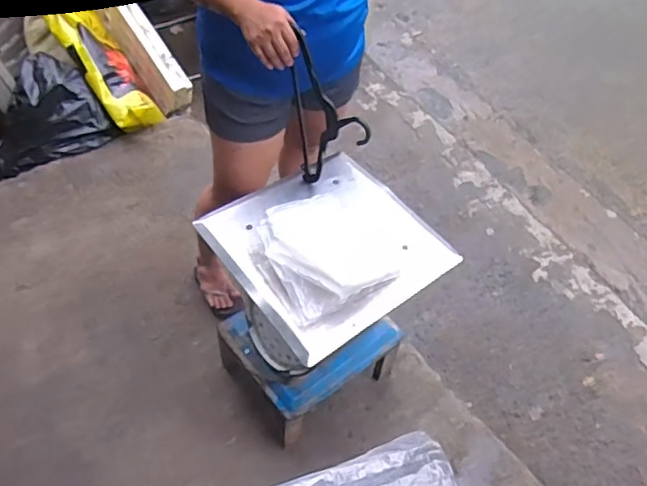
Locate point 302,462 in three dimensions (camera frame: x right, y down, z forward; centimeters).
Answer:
(-5.0, 51.2, 135.4)

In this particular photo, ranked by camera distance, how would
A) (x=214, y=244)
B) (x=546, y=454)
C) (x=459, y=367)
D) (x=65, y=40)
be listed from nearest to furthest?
(x=214, y=244)
(x=546, y=454)
(x=459, y=367)
(x=65, y=40)

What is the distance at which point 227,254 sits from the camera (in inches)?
43.17

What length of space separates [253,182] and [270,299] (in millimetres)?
377

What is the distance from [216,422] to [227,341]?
226mm

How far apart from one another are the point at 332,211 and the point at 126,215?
0.881 m

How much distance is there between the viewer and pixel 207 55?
3.965 ft

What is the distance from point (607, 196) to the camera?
7.316 feet

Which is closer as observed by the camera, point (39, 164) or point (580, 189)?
point (39, 164)

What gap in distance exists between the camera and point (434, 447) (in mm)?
522

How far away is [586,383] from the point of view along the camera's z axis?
1.700 metres

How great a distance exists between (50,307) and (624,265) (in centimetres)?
185.2

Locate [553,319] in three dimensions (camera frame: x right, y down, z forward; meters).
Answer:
(0.729, 0.242, 1.846)

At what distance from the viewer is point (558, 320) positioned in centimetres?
184.1

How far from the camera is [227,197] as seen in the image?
1.333m

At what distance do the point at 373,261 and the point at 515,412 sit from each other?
2.782ft

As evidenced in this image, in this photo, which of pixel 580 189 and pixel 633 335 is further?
pixel 580 189

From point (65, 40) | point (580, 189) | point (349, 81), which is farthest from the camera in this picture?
point (580, 189)

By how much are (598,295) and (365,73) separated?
1.368 m

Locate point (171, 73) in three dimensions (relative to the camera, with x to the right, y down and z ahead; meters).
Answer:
(-0.542, -0.603, 2.073)

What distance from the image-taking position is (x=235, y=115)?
1.262 metres

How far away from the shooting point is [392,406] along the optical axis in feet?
4.716

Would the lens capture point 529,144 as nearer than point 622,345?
No
